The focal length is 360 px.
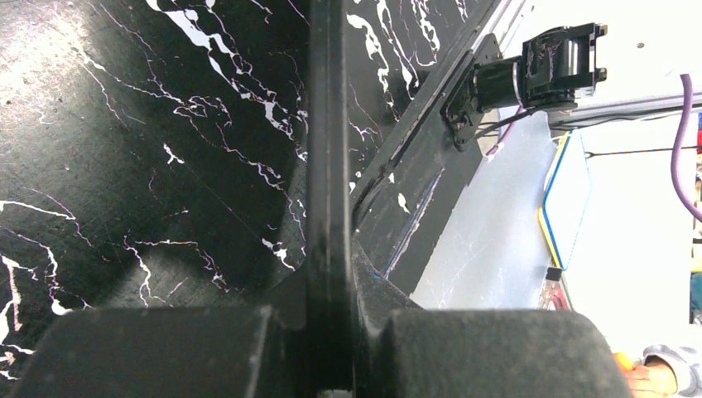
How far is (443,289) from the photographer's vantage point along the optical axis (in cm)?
45.5

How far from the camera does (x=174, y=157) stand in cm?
22.4

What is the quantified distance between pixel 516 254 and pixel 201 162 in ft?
1.880

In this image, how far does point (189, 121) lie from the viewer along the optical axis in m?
0.230

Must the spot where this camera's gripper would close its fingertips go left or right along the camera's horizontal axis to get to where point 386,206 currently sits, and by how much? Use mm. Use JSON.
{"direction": "right", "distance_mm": 46}

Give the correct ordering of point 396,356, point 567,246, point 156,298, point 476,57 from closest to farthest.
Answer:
1. point 396,356
2. point 156,298
3. point 476,57
4. point 567,246

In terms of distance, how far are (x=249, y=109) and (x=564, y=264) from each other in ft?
2.621

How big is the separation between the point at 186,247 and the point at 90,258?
2.05 inches

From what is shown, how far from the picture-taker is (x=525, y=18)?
64.2 cm

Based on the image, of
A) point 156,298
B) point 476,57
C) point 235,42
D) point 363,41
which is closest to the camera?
point 156,298

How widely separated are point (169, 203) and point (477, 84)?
0.416 m

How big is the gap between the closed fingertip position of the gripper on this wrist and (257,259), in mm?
137

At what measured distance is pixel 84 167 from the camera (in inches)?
7.54

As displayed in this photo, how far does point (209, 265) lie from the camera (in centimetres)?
24.1

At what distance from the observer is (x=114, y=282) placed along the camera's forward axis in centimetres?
20.3

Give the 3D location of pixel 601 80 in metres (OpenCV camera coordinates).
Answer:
(0.272, -0.129, 0.374)

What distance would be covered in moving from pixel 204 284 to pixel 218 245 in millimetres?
28

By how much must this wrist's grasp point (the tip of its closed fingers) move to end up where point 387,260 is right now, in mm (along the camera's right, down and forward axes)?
(47, 43, 226)

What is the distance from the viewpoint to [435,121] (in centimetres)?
43.8

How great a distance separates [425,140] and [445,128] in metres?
0.049

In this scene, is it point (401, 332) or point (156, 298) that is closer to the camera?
point (401, 332)

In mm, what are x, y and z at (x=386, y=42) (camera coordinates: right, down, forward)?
(43, -165, 368)

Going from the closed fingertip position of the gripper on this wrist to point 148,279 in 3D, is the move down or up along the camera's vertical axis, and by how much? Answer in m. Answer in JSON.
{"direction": "down", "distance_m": 0.029}

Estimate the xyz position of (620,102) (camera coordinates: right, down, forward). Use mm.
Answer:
(533, -193, 682)

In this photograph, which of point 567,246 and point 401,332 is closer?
point 401,332

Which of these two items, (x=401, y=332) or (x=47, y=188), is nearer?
(x=401, y=332)

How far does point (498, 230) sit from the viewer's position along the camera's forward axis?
574 mm
